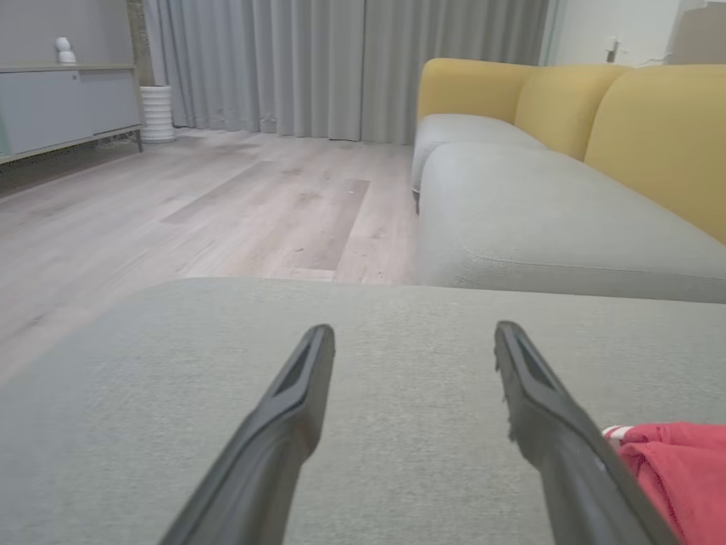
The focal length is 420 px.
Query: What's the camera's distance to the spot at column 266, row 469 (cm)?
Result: It's roughly 7 cm from the lens.
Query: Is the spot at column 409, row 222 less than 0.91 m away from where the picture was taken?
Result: no
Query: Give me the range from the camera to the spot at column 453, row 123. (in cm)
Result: It's 220 cm away.
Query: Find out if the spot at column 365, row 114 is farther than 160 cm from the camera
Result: yes
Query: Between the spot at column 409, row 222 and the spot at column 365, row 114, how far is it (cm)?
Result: It comes to 219 cm.
